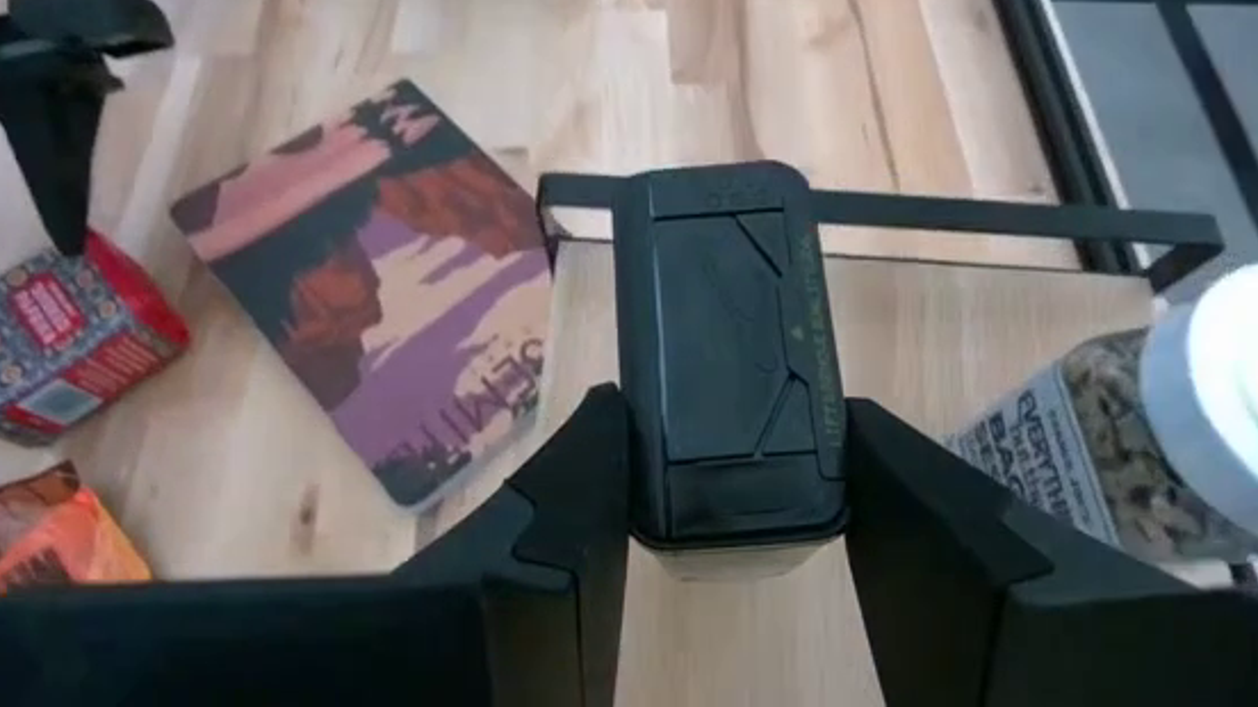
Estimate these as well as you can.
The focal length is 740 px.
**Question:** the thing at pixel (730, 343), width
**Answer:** ~1.2 inches

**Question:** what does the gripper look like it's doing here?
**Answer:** It seems to be holding a black rectangular case, perhaps picking it up or placing it on the wooden surface below.

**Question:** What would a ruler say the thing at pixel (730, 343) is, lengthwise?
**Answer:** ~2.2 inches

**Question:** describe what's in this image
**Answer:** Black gripper jaws hold a dark case above a light wooden surface, with a colorful illustrated item, some packaged goods and a white-lidded jar around it.

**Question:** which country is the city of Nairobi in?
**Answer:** Nairobi is in Kenya.

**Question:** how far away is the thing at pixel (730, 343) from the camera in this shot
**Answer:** ~4.1 inches

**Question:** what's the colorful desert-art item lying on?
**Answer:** It's lying on a light wooden tabletop.

